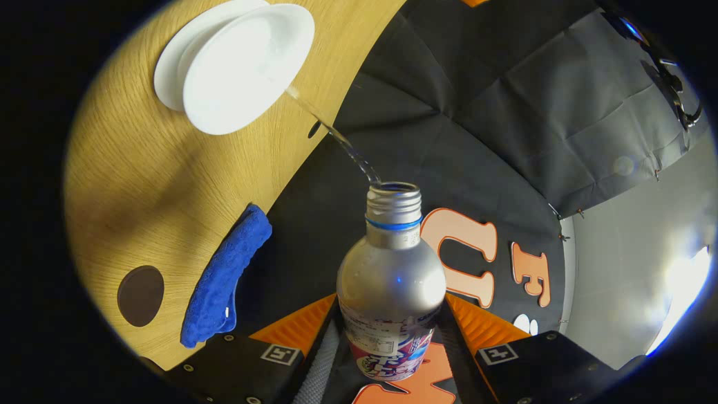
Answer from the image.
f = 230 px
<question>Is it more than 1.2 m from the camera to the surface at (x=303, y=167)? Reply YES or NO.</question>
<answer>NO</answer>
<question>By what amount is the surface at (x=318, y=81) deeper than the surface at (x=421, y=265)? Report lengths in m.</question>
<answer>0.243</answer>
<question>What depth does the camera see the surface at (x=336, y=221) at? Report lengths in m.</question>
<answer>0.531</answer>
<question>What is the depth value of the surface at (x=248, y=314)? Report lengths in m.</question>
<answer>0.385</answer>
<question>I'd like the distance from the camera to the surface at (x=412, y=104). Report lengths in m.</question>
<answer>0.720</answer>
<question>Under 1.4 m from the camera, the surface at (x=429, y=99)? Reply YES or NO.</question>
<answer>YES</answer>
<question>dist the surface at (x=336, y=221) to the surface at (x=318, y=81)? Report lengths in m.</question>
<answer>0.351</answer>
